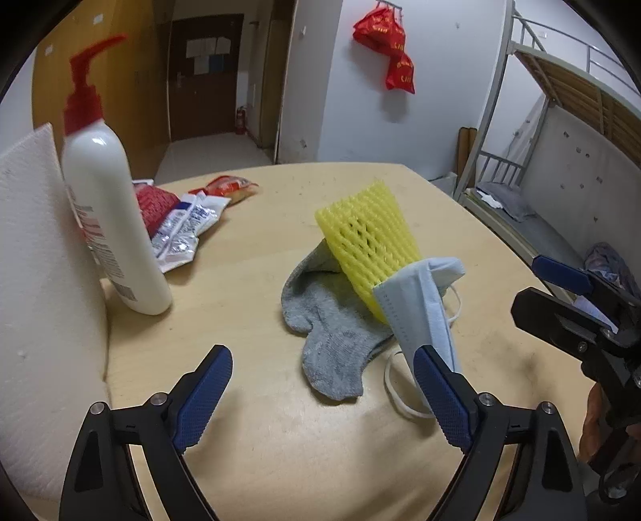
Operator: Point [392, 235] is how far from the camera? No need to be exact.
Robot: It's 18 centimeters away.
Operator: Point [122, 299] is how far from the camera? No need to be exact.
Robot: The camera is 15 centimeters from point [122, 299].
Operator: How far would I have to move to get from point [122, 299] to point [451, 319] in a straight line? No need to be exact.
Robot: I get 28 centimeters.
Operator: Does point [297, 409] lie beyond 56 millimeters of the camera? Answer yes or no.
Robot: yes
